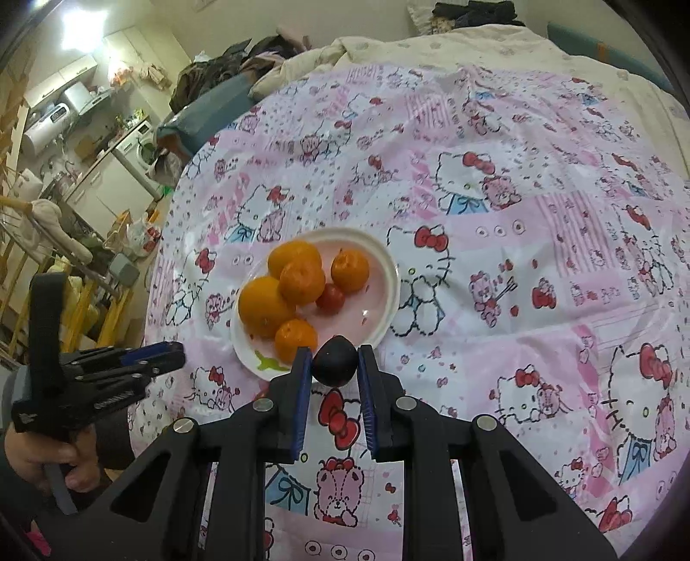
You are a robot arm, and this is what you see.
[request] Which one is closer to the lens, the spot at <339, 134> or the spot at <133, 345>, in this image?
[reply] The spot at <339, 134> is nearer.
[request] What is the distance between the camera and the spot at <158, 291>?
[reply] It's 0.440 metres away.
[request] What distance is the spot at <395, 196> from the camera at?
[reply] Around 0.333 metres.
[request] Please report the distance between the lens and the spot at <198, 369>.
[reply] Maybe 0.291 metres.
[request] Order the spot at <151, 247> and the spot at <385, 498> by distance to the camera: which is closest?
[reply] The spot at <385, 498> is nearer the lens.
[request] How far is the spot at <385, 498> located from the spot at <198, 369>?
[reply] My estimate is 0.258 metres.
